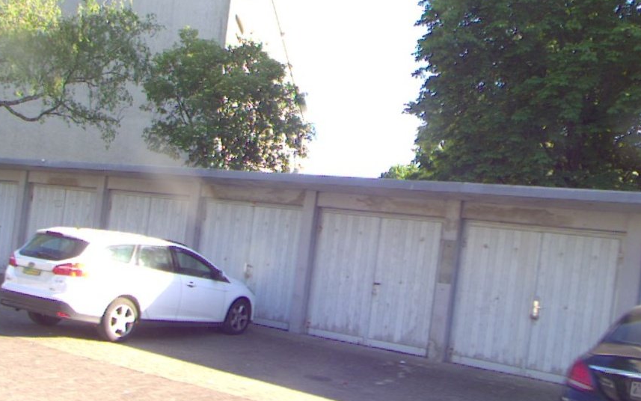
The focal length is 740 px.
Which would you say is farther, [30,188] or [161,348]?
[30,188]

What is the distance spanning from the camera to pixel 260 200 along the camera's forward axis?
14.3 meters

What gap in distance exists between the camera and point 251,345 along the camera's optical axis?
38.7 feet

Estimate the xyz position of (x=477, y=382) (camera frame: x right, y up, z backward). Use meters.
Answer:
(2.28, -2.53, -10.43)

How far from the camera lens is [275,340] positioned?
41.2 feet

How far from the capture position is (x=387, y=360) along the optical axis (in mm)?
11561

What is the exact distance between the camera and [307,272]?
13.4 meters

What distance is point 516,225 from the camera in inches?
454

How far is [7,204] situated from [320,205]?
945cm

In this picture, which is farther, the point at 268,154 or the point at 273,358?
the point at 268,154

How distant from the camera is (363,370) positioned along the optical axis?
10704 millimetres

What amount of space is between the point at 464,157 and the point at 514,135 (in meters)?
1.55

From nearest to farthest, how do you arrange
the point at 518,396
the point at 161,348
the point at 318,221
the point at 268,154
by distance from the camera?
the point at 518,396
the point at 161,348
the point at 318,221
the point at 268,154

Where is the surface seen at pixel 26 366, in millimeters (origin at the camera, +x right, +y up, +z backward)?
(-3192, -1744, -7987)

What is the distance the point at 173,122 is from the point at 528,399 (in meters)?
19.5

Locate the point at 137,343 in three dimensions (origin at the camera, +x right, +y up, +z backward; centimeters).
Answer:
(-266, -201, -1071)

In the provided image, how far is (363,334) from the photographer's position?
41.8 feet

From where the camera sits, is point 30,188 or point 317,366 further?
point 30,188

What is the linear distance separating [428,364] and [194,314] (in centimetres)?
379

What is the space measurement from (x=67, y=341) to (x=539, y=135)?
1727 centimetres

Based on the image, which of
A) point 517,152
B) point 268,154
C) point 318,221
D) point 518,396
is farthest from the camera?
point 268,154

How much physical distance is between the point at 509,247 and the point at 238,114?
11620mm

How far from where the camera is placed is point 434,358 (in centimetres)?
1181
